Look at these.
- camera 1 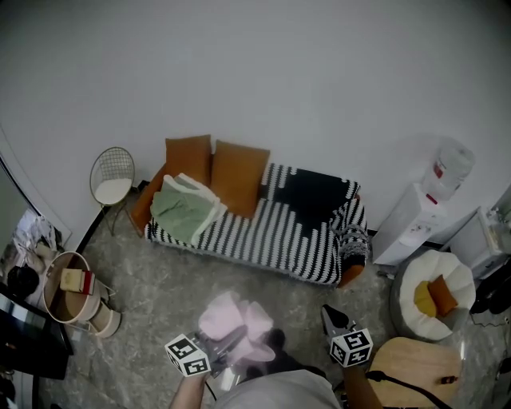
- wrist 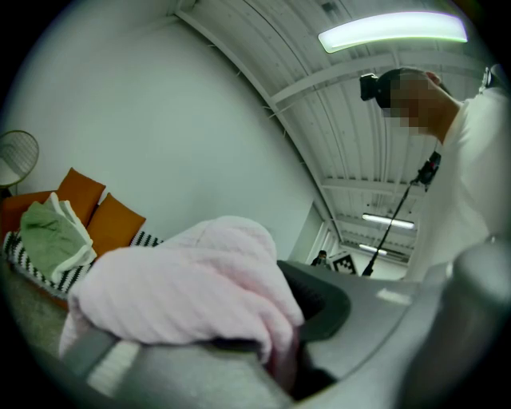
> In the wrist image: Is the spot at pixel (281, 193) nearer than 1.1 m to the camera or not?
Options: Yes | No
No
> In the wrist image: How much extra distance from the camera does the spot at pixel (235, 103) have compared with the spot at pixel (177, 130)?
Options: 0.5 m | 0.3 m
0.3 m
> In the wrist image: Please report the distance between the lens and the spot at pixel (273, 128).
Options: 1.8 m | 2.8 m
1.8 m
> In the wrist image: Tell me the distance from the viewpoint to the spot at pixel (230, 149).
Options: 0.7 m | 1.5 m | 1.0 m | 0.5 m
1.5 m
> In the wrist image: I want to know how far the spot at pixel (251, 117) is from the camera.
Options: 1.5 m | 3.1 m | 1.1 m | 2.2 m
1.5 m
